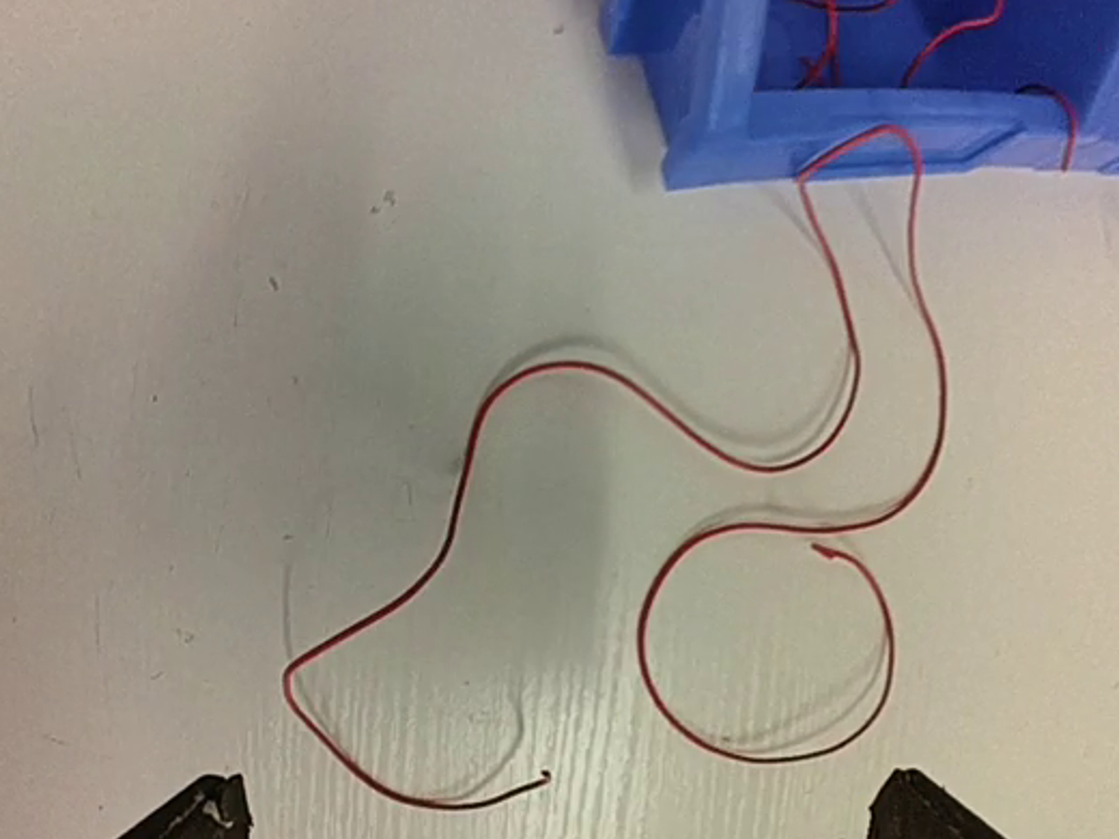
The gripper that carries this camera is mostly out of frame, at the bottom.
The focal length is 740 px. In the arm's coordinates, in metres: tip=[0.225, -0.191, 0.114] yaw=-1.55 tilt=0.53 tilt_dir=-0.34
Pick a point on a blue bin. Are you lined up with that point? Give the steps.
Blue bin: at (721, 46)
Going straight down, the gripper lands at: (478, 657)
Error right in the image ≈ 0.043 m
Error up in the image ≈ 0.144 m
Image right, in the arm's axes = (cos(yaw), sin(yaw)) = (cos(-1.55), sin(-1.55)) = (0.021, -1.000)
Image up, in the arm's axes = (-sin(yaw), cos(yaw)) = (1.000, 0.021)
Move = error right · image right + error up · image up = 0.043 · (0.021, -1.000) + 0.144 · (1.000, 0.021) = (0.145, -0.040) m
Goal = tip + move = (0.225, -0.191) + (0.145, -0.040) = (0.370, -0.231) m
Distance to move = √(0.145² + (-0.040)²) = 0.150 m
Lined up (within 0.02 m)? 0.150 ≥ 0.02, so no
